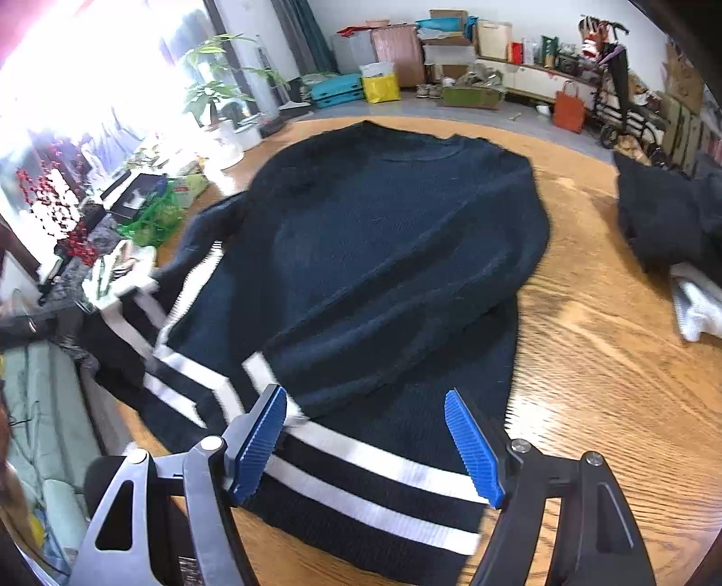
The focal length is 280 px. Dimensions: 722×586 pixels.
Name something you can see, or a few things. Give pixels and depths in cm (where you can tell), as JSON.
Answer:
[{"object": "striped hem", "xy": [361, 478], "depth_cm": 15.0}, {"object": "round wooden table", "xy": [609, 360]}, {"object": "dark knit sweater", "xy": [383, 252], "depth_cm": 23.5}]

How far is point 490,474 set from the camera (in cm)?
6.4

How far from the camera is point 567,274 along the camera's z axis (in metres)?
0.193

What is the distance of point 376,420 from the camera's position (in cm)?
16.9

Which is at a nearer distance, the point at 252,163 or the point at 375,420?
the point at 375,420

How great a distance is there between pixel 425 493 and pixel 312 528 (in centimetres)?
7.5

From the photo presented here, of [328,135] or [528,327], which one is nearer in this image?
[528,327]

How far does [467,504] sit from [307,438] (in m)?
0.111

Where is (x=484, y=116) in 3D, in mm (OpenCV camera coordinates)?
(758, -1227, 1278)

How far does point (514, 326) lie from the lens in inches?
7.14

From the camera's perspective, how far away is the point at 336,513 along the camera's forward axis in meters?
0.139

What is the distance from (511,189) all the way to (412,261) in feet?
0.442

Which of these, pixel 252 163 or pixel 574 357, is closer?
pixel 574 357

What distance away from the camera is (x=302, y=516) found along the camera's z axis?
0.141 meters

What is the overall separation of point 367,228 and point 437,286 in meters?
0.098

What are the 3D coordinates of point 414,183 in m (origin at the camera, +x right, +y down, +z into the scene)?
(0.059, -0.149, 0.287)

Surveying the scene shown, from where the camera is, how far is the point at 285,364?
0.641 ft

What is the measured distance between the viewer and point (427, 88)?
5.062 feet
